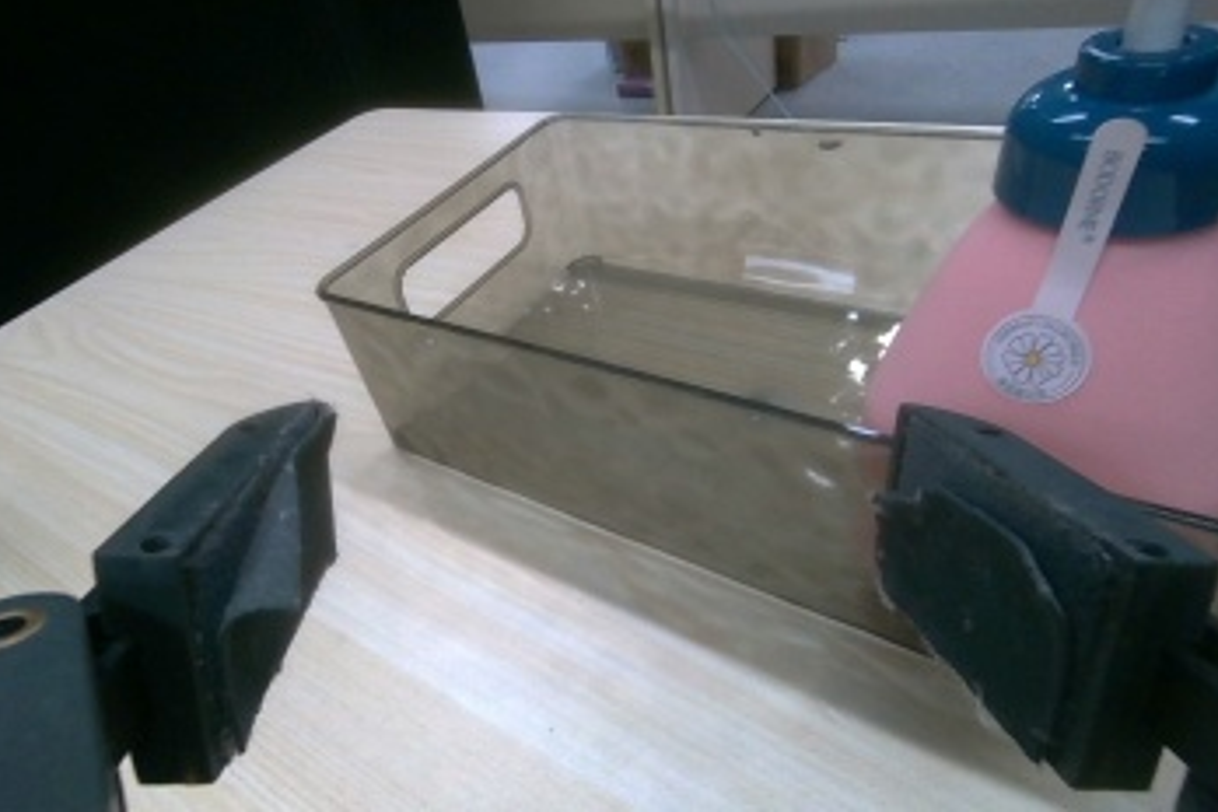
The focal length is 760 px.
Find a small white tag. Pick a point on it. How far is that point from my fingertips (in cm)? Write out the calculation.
Where the fingertips would meet: at (594, 436), depth ≈ 11.2 cm
Small white tag: at (1037, 348), depth ≈ 14.1 cm
Forward = object depth − fingertip depth = 14.1 − 11.2 = 2.9 cm
Right of the fingertips ≈ 8.5 cm
Down from the fingertips ≈ -1.5 cm
Total distance = √(forward² + right² + down²) = √(2.9² + 8.5² + (-1.5)²) = 9.1 cm
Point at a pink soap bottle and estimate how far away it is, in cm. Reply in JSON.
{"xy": [1083, 330], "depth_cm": 13.6}
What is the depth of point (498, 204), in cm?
47.1
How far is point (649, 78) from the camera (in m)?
2.370
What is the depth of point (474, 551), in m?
0.261
